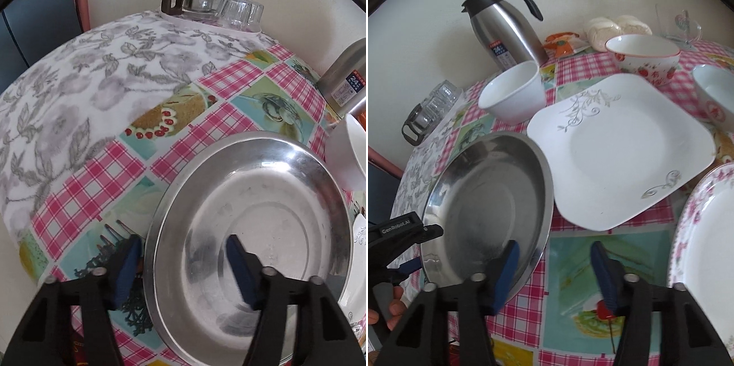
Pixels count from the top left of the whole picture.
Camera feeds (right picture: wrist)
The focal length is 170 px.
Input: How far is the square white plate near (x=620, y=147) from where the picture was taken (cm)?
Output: 17.1 cm
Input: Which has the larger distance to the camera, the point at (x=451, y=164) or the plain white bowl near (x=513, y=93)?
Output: the point at (x=451, y=164)
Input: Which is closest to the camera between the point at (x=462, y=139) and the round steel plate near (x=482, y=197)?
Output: the round steel plate near (x=482, y=197)
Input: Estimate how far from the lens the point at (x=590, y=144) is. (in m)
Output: 0.187 m
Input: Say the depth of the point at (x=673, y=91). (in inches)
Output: 7.1 in
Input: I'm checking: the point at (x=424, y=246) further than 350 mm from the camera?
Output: no
